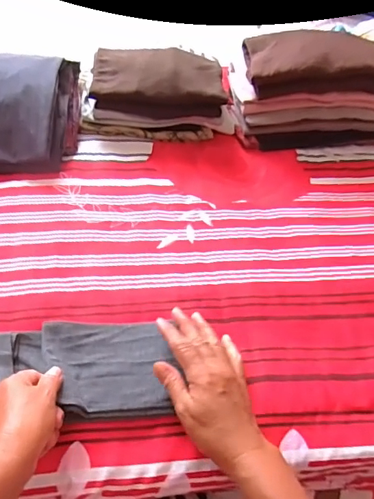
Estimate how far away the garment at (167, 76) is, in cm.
79.2
